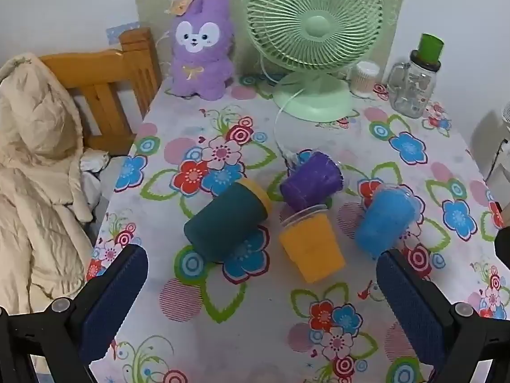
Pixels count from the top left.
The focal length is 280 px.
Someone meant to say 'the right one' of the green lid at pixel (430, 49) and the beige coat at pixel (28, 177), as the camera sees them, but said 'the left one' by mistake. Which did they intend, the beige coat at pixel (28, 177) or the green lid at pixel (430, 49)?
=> the green lid
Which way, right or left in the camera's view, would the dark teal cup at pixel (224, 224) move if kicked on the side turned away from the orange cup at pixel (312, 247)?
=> right
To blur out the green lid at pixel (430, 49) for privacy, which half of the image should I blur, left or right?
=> right
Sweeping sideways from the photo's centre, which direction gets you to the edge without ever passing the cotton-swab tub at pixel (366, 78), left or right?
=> left
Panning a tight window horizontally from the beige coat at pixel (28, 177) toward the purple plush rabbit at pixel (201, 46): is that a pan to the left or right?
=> right
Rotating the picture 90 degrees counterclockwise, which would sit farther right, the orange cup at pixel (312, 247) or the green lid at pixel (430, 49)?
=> the orange cup
